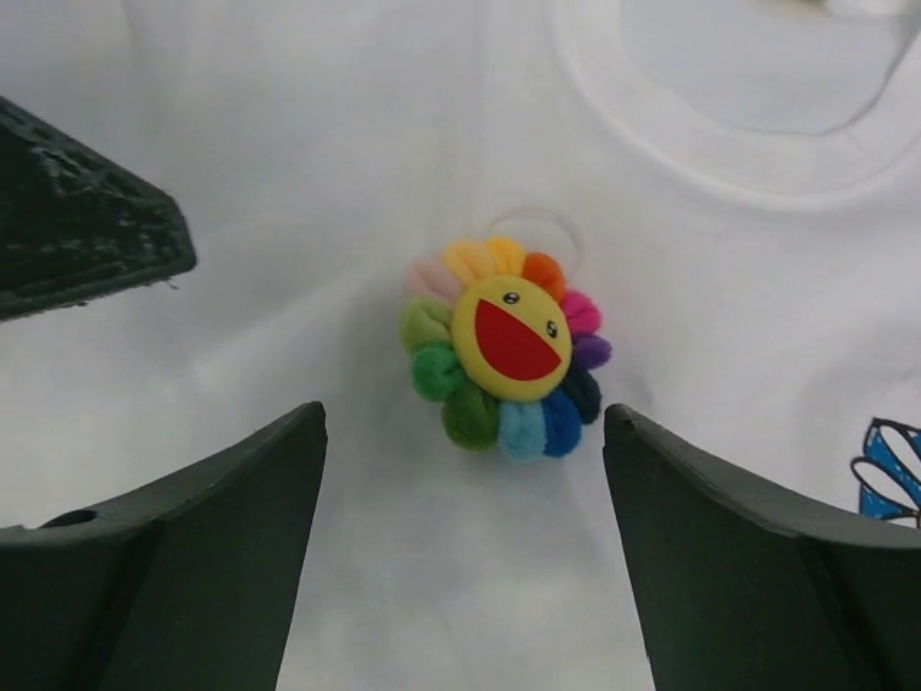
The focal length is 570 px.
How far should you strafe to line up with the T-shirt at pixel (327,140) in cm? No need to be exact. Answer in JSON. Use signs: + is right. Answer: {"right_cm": -5}
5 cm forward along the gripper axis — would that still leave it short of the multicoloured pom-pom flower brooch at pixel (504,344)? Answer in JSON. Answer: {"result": false}
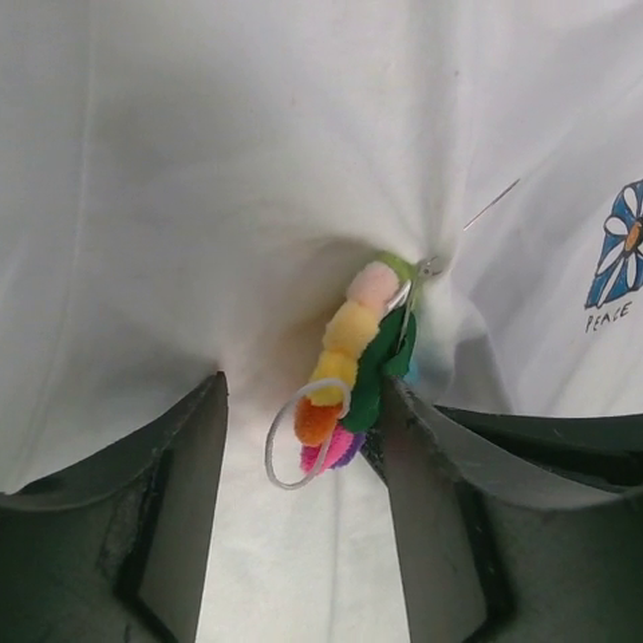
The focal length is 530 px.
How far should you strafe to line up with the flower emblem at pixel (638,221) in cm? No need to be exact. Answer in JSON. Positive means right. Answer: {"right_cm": 18}
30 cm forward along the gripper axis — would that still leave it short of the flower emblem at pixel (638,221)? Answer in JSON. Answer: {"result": false}
